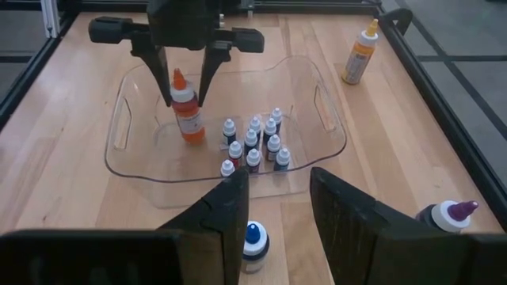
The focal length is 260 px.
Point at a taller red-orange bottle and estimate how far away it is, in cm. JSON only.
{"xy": [185, 104], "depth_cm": 32.2}
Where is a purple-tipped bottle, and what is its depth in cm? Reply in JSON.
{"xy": [446, 216], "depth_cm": 25.3}
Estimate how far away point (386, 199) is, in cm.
35.7
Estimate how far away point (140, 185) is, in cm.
35.0
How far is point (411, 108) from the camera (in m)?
0.47
